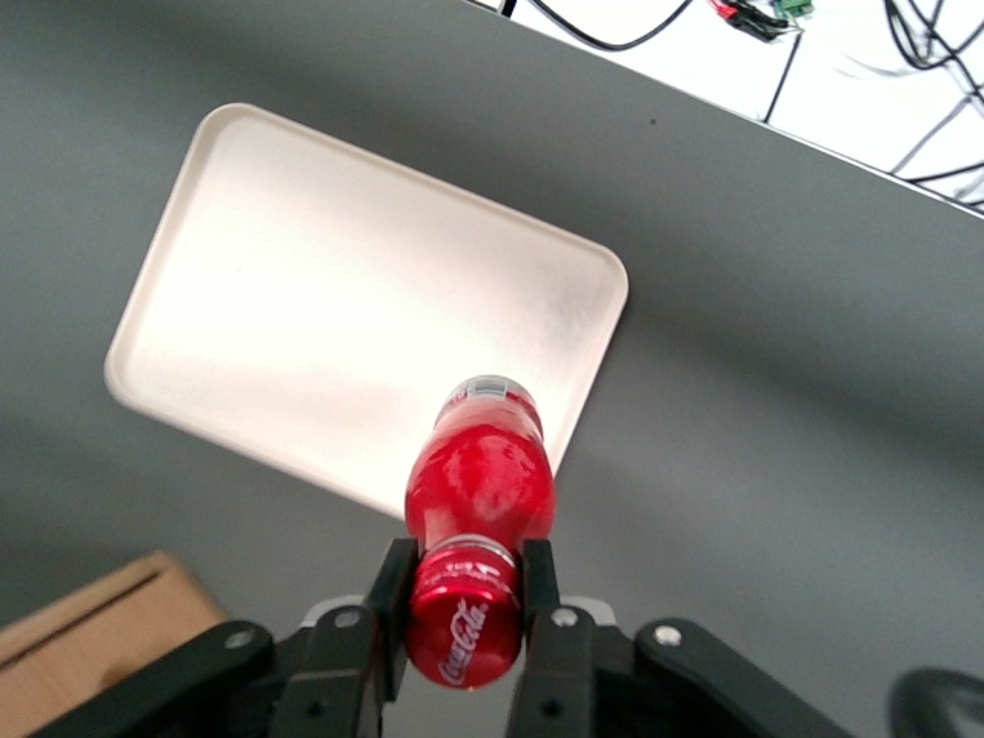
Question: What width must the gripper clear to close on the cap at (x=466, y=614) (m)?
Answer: 0.022m

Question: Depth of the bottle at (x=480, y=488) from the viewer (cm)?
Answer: 15.4cm

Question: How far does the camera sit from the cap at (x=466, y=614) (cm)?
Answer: 11.4cm

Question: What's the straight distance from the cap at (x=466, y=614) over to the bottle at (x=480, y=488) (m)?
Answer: 0.043m

